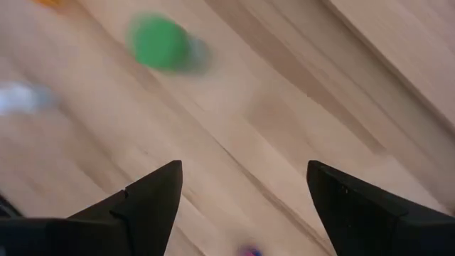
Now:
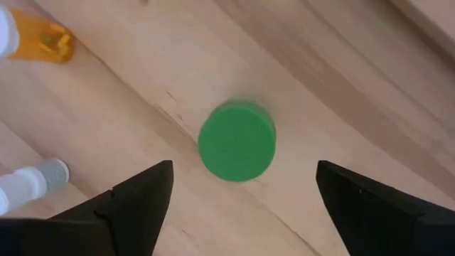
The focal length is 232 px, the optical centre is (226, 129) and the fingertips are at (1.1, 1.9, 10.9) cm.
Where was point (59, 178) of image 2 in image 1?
[47, 103]
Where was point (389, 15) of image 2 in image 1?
out of view
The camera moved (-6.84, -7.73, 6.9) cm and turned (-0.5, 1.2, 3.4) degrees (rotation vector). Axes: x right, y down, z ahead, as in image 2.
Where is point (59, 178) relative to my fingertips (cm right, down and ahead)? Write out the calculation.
In image 1: (47, 103)
Lens distortion: small
With the camera's turn undone = (47, 103) rotated by (0.5, -1.2, -3.4) degrees = (38, 111)
Disparity in y = 111 - 178 = -67 px
Pixels from centre = 111 - 129 = -18 px
Depth = (focal length · move down - pixels from centre · move ahead) / disparity = (232 · (-7.73) - (-18) · 6.9) / (-67) = (-1793.36 - (-124.2)) / (-67) = -1669.16 / (-67) = 24.9 cm
Right of the camera ≈ -18.2 cm
Down from the camera ≈ 5.3 cm
Offset = (right, down, depth) - fingertips = (-18.2, 5.3, 24.9) - (1.1, 1.9, 10.9) = (-19.3, 3.4, 14.0) cm
Would closing now pinch that exact spot? no
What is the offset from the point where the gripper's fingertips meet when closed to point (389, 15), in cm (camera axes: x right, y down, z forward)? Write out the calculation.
In image 1: out of view, so can't triangulate
Depth by eye ≈ 18.9 cm
Right of the camera ≈ 13.5 cm
Down from the camera ≈ -9.5 cm
Offset = (right, down, depth) - fingertips = (13.5, -9.5, 18.9) - (1.1, 1.9, 10.9) = (12.4, -11.4, 8.0) cm
Would closing now pinch that exact spot? no
